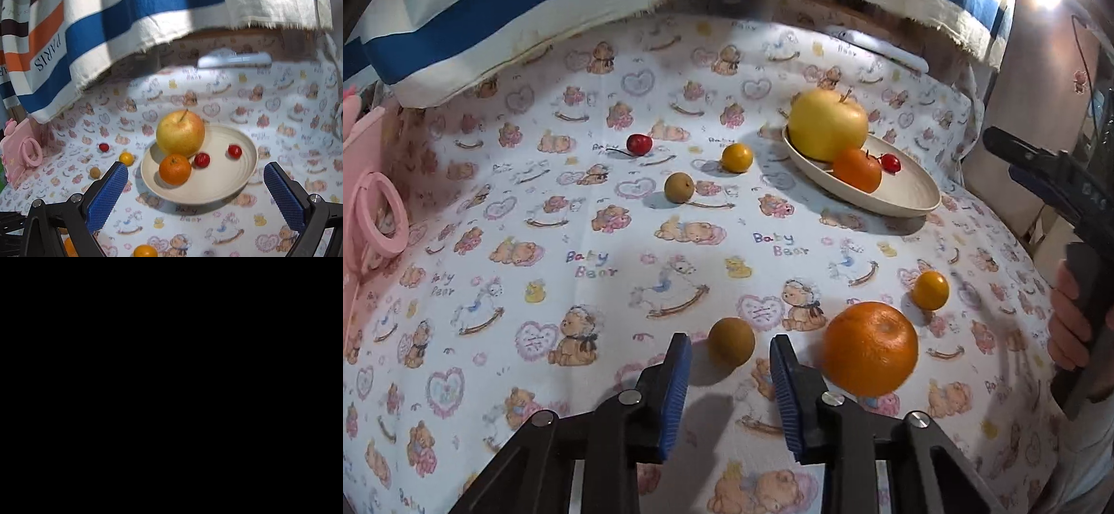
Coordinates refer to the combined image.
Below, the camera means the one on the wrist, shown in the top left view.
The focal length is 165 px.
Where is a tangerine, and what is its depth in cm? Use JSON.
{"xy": [175, 169], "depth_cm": 22.6}
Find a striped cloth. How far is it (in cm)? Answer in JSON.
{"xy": [142, 1], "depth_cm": 19.6}
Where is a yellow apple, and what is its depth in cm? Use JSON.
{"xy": [181, 133], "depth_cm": 25.7}
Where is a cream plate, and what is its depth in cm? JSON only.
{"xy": [250, 149], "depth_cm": 27.1}
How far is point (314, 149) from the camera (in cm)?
29.0
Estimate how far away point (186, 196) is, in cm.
21.8
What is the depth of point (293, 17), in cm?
18.4
